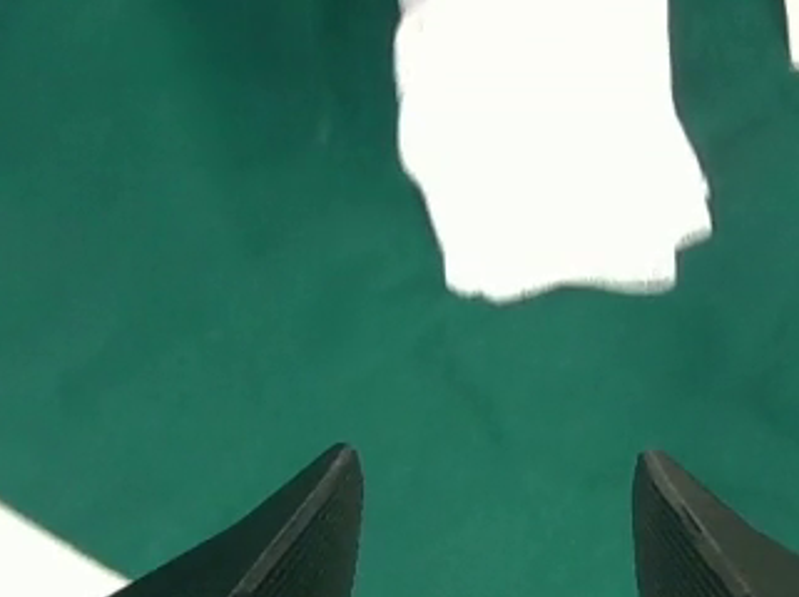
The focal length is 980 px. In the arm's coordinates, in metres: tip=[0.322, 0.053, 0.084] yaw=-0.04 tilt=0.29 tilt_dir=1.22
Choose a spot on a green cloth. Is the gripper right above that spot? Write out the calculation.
Green cloth: at (46, 180)
Where the gripper would land: (469, 268)
Offset right in the picture ≈ -0.084 m
Offset up in the picture ≈ 0.019 m
Picture right, in the arm's axes = (cos(yaw), sin(yaw)) = (cos(-0.04), sin(-0.04)) = (0.999, -0.040)
Picture up, in the arm's axes = (-sin(yaw), cos(yaw)) = (0.040, 0.999)
Move = offset right · picture right + offset up · picture up = -0.084 · (0.999, -0.040) + 0.019 · (0.040, 0.999) = (-0.083, 0.022) m
New position = tip + move = (0.322, 0.053) + (-0.083, 0.022) = (0.239, 0.075) m
Length of the move = √((-0.083)² + 0.022²) = 0.086 m
Lined up (within 0.02 m)? 0.086 ≥ 0.02, so no
